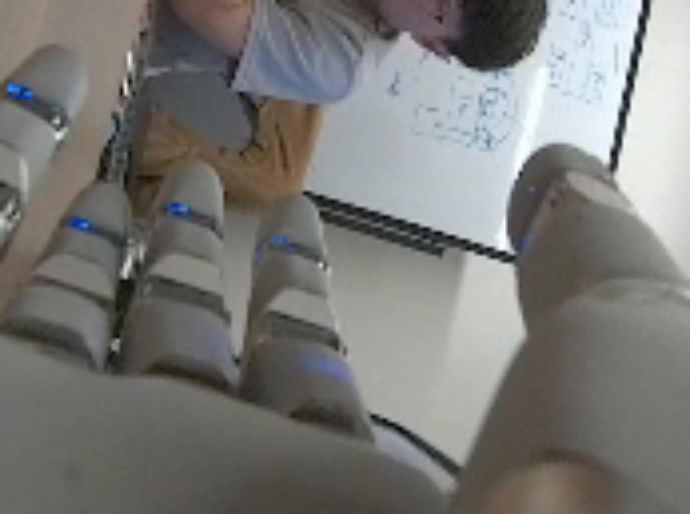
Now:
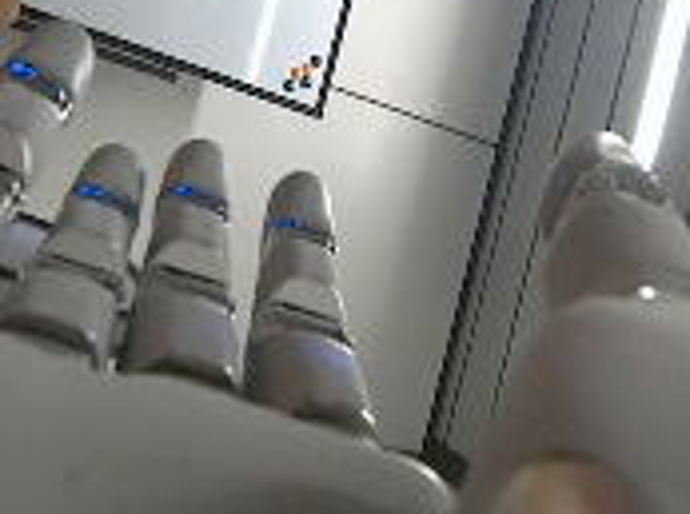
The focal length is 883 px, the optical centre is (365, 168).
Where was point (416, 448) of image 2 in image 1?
out of view
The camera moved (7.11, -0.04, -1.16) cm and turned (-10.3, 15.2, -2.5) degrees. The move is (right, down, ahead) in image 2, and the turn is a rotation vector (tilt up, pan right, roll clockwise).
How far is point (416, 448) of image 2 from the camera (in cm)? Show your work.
Same point in image 1: out of view, so can't triangulate
Depth ≈ 259.4 cm
